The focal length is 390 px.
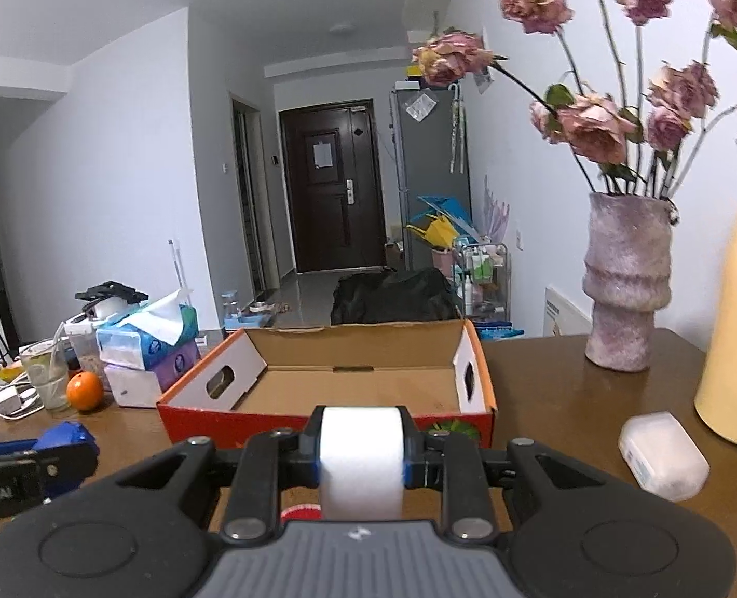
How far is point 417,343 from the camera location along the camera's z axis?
538mm

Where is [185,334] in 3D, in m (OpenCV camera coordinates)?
(-0.278, 0.052, 0.540)

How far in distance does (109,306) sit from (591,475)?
661mm

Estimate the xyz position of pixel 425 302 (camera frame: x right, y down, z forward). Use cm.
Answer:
(24.0, 1.2, 160.9)

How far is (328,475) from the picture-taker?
9.7 cm

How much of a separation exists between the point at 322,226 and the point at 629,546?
4.988 metres

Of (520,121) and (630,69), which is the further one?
(520,121)

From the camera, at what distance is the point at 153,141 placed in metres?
2.482

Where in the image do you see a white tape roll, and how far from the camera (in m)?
[361,461], 0.097 m

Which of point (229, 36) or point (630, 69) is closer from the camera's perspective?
point (630, 69)

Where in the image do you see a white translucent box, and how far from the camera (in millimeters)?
(664, 456), 246 millimeters

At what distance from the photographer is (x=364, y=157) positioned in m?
4.649

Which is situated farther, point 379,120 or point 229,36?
point 379,120

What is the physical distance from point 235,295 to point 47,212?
2125 mm

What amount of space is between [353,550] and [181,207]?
9.951 ft

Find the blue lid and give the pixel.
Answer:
(64,437)

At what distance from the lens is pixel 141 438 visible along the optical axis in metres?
0.411

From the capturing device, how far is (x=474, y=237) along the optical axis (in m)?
2.305

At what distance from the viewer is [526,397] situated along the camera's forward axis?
1.456 ft

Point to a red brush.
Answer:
(300, 513)

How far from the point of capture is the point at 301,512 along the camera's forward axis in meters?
0.262
